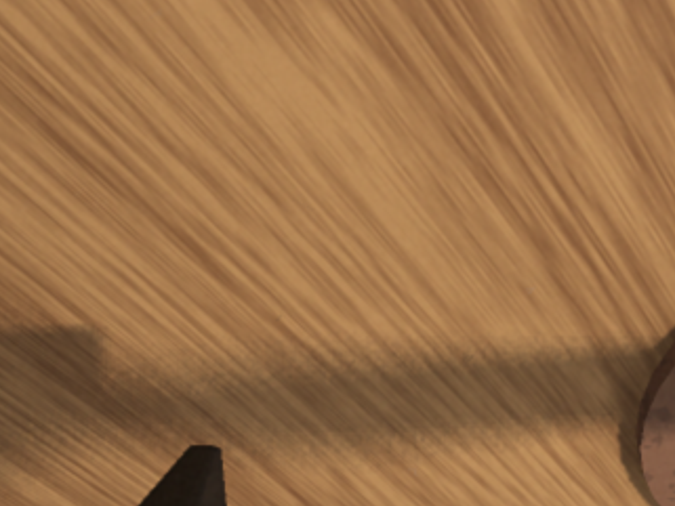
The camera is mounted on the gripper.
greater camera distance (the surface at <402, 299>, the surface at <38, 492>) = the surface at <38, 492>
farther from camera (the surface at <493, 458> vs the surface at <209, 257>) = the surface at <493, 458>
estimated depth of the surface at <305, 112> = 10.8cm
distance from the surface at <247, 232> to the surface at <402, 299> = 2.8cm
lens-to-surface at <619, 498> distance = 15.5cm
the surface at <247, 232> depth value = 12.1cm
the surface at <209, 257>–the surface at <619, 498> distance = 9.7cm
